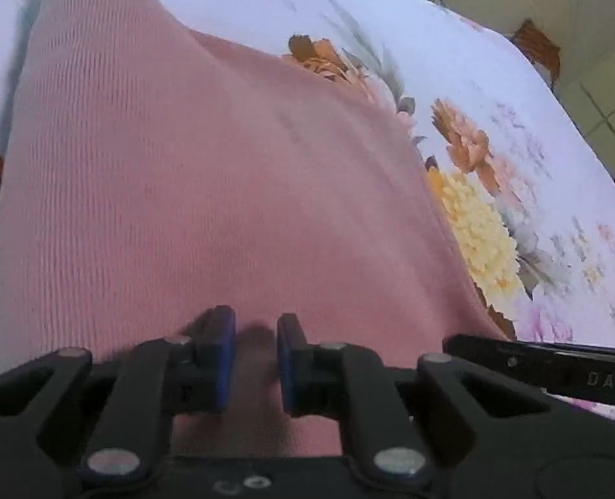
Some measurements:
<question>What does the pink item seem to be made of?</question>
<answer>It seems to be made of soft knit fabric.</answer>
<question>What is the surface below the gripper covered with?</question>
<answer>It is covered with a white, flower-printed fabric.</answer>
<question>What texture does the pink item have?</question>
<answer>It has fine ribbed lines running along it.</answer>
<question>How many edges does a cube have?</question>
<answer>A cube has 12 edges.</answer>
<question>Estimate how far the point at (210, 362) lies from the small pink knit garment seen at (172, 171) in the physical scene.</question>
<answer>9.3 centimetres</answer>
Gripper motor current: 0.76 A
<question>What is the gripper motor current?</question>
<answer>The gripper motor current is 0.76 A.</answer>
